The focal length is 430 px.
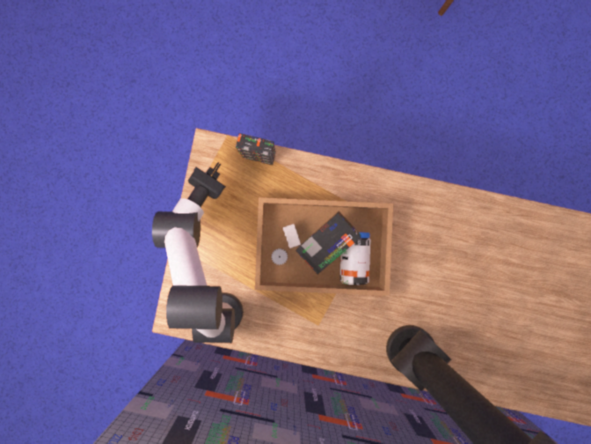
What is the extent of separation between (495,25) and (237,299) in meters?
1.684

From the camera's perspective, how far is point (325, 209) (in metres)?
1.285

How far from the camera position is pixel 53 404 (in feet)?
6.249

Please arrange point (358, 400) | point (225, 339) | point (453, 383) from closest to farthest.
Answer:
point (453, 383) < point (225, 339) < point (358, 400)

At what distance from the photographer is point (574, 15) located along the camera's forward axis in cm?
195.5

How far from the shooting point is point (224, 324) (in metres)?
1.065

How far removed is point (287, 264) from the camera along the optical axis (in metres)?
1.282

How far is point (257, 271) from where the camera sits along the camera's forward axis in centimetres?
120.8

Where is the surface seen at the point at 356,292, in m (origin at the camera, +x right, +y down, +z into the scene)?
(0.172, 0.198, 1.213)

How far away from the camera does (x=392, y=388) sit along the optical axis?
6.108ft

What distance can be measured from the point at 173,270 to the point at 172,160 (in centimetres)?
110.5

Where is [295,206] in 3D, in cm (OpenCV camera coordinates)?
(0.1, -4.5, 128.3)

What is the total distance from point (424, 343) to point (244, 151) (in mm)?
696

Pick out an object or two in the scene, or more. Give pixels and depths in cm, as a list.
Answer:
- gear (279, 259): 126.2 cm
- box (328, 242): 117.8 cm

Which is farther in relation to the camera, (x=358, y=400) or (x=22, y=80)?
(x=22, y=80)

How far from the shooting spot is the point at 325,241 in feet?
3.866

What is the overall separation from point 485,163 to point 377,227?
937 millimetres

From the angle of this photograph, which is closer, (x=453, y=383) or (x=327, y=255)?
(x=453, y=383)
